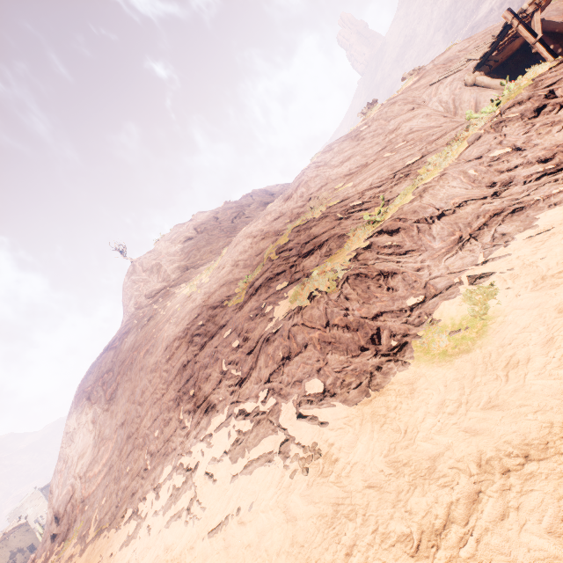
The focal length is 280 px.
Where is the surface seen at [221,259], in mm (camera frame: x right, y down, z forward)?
(-3910, -1456, 18266)

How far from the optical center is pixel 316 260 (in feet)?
31.0

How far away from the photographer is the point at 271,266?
11219mm

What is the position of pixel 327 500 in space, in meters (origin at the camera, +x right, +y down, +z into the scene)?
(0.61, 2.92, 3.75)

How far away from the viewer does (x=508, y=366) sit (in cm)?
336

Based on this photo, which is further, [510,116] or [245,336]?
[245,336]

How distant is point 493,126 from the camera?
273 inches

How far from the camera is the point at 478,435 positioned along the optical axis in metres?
2.89

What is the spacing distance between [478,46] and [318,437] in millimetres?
20682

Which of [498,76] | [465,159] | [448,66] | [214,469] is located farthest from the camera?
[448,66]

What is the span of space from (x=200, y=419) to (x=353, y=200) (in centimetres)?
949

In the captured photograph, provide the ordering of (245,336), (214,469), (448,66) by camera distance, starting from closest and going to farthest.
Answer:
(214,469), (245,336), (448,66)

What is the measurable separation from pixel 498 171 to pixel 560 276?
3.59 meters

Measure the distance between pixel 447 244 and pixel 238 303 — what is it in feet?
26.0

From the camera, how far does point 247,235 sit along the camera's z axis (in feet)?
53.9

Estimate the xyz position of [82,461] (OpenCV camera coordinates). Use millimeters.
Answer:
(-14001, 12641, 19781)

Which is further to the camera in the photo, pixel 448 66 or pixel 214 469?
pixel 448 66

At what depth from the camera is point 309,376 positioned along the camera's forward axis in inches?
236

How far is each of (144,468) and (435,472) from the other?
1200cm

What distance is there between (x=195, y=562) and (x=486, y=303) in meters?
6.40

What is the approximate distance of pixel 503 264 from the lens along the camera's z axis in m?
4.72

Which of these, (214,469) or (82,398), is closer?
(214,469)

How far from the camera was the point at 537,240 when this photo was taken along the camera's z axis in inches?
181
